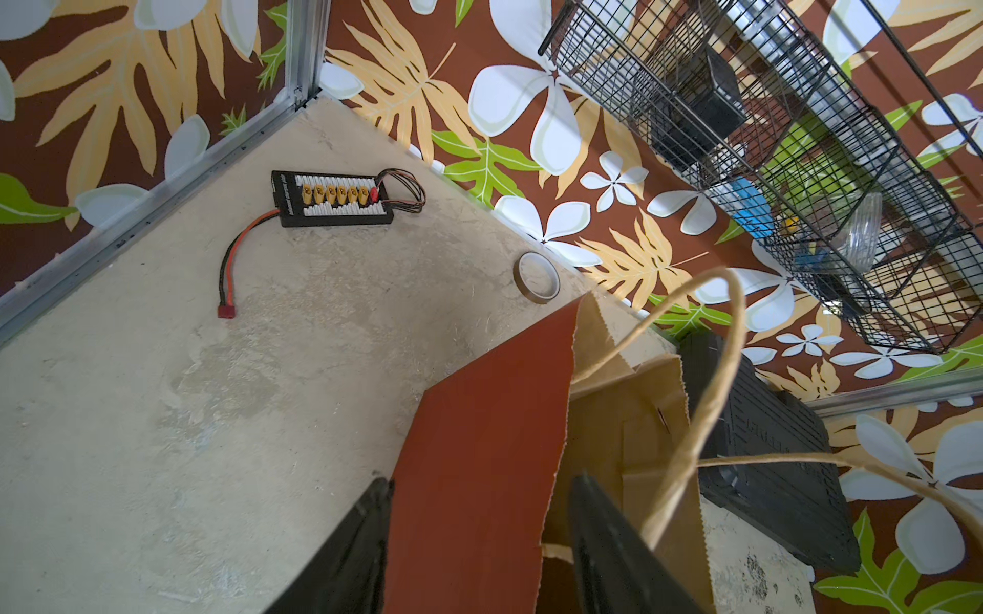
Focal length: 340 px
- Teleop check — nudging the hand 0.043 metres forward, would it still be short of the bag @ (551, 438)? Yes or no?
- yes
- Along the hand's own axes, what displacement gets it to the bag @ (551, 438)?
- 0.03 metres right; 0.05 metres down; 0.06 metres forward
